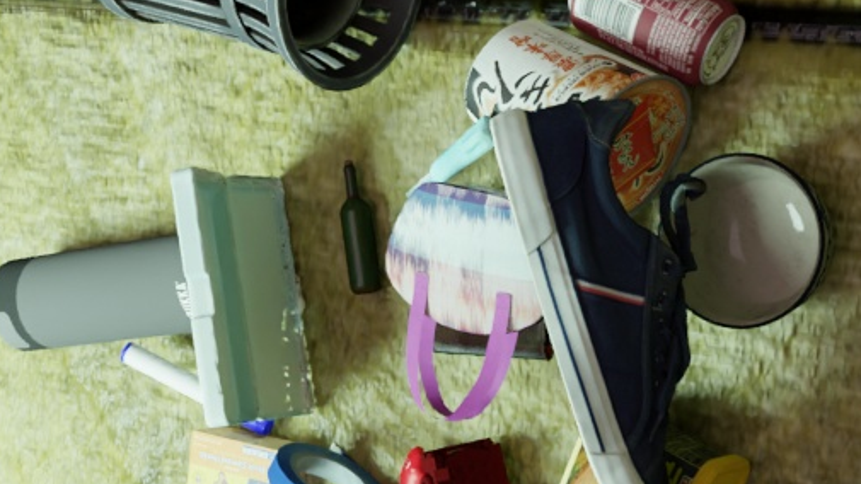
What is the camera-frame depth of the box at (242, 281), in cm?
121.4
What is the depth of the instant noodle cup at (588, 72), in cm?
108.9
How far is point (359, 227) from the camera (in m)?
1.214
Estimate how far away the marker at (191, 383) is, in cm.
129.4
